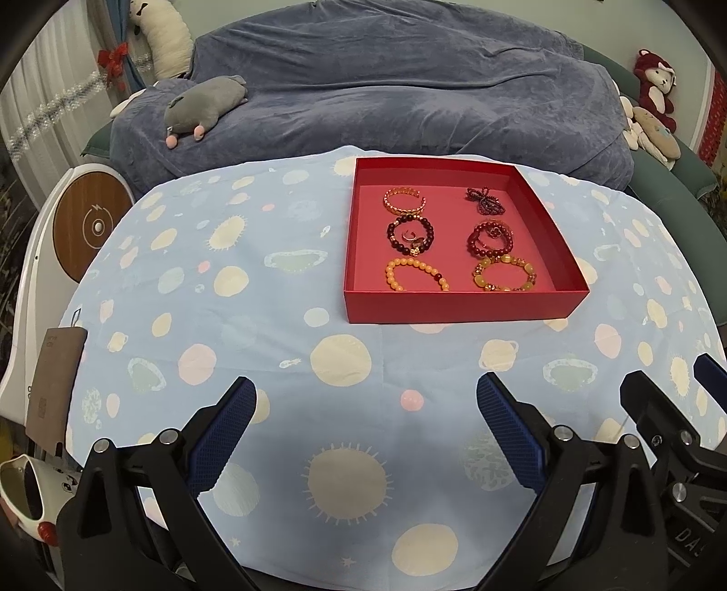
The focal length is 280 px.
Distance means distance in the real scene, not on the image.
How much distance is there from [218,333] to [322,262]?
13.9cm

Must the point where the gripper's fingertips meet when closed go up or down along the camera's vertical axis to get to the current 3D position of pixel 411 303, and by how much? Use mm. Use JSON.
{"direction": "up", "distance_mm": 28}

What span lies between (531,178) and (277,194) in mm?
451

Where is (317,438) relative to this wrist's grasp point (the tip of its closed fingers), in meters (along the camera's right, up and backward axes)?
(-0.037, -0.080, -0.072)

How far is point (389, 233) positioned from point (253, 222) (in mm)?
193

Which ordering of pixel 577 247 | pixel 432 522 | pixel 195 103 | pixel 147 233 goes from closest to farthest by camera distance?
pixel 432 522 < pixel 577 247 < pixel 147 233 < pixel 195 103

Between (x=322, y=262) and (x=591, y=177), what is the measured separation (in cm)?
113.3

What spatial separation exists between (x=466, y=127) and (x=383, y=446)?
0.917 m

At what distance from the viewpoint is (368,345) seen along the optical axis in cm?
24.9

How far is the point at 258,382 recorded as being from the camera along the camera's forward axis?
0.760 feet

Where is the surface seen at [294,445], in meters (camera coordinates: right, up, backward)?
(-0.056, -0.122, -0.198)

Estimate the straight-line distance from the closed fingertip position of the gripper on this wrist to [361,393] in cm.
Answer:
10.4

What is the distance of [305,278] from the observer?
0.980 ft

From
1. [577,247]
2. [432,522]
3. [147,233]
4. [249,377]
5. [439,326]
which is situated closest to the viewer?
[432,522]

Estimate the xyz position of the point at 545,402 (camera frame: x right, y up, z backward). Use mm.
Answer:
(165, -97, -202)

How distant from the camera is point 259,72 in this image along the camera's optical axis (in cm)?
96.6

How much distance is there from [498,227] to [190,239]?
435 millimetres

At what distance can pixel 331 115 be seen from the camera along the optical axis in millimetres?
770

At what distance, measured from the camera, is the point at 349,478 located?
182 millimetres

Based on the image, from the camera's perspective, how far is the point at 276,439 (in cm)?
20.1

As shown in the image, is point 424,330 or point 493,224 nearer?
point 424,330

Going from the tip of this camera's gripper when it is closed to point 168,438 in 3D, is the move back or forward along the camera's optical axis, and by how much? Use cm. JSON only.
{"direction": "back", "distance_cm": 6.9}

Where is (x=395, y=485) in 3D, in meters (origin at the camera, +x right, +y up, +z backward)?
(0.024, -0.145, -0.177)

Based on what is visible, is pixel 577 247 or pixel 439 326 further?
pixel 577 247

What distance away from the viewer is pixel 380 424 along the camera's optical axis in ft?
0.681

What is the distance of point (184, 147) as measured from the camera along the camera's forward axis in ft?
2.577

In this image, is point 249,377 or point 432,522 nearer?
point 432,522
